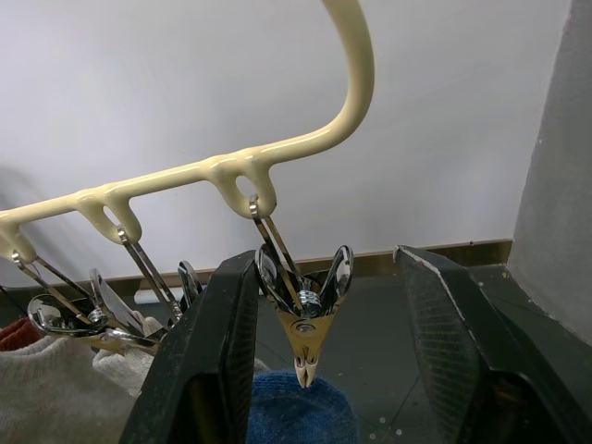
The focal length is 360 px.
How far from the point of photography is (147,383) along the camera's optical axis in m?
0.062

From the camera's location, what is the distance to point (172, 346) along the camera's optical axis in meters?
0.065

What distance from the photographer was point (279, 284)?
4.25 inches

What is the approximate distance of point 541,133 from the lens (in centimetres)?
72.5

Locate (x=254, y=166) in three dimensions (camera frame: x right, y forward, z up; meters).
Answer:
(-0.013, 0.113, 0.017)

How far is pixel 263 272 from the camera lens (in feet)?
0.341

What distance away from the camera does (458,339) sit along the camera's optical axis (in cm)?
6.7

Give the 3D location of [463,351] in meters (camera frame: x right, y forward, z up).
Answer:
(0.030, 0.065, -0.024)

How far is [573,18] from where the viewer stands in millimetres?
583

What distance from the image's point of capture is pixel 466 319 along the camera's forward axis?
66 millimetres

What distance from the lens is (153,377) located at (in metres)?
0.062
